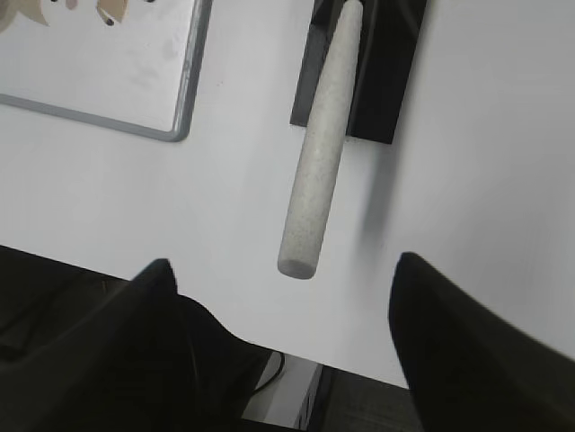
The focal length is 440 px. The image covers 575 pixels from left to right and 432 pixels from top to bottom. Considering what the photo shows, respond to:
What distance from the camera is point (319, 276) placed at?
35.7cm

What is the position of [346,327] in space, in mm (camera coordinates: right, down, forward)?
(46, 104, 360)

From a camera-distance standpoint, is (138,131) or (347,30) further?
(138,131)

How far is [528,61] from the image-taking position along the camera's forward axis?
0.311m

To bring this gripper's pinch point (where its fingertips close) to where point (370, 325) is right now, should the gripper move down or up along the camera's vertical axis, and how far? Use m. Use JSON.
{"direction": "down", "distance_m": 0.076}

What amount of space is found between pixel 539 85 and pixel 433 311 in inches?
11.13

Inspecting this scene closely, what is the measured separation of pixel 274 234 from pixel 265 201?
2.8 cm

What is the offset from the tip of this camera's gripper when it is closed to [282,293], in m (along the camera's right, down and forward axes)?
(-0.004, 0.053, 0.243)

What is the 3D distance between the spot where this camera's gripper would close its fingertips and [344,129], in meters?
0.104

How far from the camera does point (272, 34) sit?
1.103 ft

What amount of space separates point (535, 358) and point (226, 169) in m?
0.302

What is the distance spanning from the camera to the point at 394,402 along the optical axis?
1108 millimetres

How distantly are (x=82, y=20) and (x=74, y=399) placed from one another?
0.361 m

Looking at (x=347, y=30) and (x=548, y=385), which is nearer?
(x=548, y=385)

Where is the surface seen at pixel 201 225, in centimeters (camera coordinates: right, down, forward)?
(-7.3, 2.2, 36.6)

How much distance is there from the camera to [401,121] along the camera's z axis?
0.330m

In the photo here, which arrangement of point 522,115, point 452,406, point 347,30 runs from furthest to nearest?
point 522,115 > point 347,30 > point 452,406

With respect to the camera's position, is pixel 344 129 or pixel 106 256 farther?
pixel 106 256

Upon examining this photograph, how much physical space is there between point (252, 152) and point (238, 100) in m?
0.042

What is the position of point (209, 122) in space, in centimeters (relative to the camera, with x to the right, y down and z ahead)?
(-6.4, -6.1, 35.4)

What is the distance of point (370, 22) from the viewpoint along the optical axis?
21.3 centimetres

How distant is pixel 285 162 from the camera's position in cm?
34.8

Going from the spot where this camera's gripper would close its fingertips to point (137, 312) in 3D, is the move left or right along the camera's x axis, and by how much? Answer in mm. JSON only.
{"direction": "left", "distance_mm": 30}

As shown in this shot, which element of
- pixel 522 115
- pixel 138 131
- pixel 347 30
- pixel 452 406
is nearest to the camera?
pixel 452 406

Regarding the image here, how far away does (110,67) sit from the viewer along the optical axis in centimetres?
35.5

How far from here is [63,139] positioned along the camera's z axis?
0.375 meters

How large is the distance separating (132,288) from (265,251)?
265mm
